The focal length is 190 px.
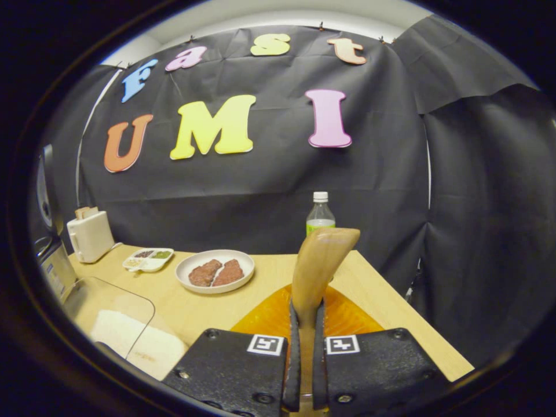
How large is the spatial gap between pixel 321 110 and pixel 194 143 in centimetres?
54.9

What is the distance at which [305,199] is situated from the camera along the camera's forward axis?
2.338ft

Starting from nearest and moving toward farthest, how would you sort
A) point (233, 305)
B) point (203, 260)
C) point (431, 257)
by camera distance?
point (233, 305) → point (203, 260) → point (431, 257)

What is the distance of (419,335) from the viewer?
15.5cm

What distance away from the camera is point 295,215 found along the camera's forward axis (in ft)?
2.38

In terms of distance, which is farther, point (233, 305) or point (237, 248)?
point (237, 248)

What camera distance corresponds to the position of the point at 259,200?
28.37 inches

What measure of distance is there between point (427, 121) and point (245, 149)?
2.798 feet

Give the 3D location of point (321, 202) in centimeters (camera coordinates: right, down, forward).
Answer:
(8.9, -1.3, 38.0)

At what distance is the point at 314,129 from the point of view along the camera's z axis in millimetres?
673

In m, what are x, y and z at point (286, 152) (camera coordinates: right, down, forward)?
(0.030, -0.247, 0.693)

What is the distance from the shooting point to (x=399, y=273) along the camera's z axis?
70.1cm

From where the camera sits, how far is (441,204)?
1.863ft

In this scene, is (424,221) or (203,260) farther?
(424,221)

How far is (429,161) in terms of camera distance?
61.5cm

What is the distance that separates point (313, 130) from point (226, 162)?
14.51 inches

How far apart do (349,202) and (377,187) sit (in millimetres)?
138

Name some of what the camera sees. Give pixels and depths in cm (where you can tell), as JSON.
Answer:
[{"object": "small divided dish", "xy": [148, 259], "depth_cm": 46.3}, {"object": "green bottle", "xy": [320, 214], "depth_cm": 37.6}, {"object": "wooden spoon", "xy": [319, 260], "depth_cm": 9.3}, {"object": "white toaster", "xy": [89, 234]}]
